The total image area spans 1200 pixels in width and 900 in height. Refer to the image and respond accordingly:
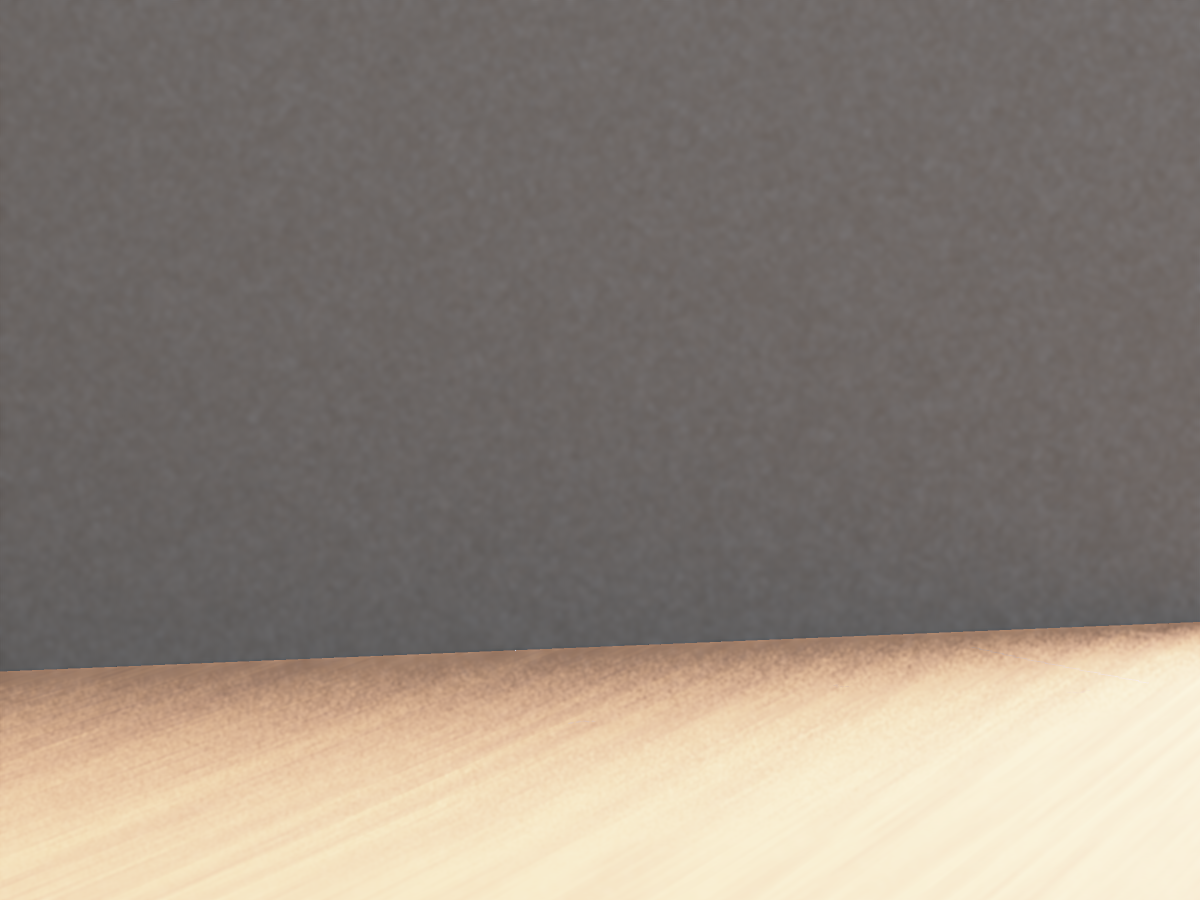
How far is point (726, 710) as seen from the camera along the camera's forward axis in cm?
35.0

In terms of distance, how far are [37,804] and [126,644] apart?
0.073 metres

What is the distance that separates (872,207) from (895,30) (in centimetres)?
3.1

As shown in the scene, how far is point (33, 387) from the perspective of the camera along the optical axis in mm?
361

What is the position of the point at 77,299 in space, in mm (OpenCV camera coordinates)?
(-85, -24, 361)

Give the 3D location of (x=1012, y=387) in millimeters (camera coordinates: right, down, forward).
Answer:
(74, -11, 398)

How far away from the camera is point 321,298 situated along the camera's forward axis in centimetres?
36.9

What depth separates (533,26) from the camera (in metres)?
0.369

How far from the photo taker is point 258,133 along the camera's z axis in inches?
14.27

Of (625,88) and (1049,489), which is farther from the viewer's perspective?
(1049,489)

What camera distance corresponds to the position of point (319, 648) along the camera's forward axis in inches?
14.89

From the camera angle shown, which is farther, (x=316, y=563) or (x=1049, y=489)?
(x=1049, y=489)

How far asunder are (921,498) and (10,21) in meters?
0.175

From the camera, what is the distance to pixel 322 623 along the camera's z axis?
37.8 centimetres

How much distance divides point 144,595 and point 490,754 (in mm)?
78

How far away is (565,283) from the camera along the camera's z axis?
37.7cm

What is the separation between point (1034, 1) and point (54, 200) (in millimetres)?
170

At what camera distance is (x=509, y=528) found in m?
0.382

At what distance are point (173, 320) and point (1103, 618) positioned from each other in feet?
0.579

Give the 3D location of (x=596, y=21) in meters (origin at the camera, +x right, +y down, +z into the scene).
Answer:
(-0.001, -0.072, 0.371)
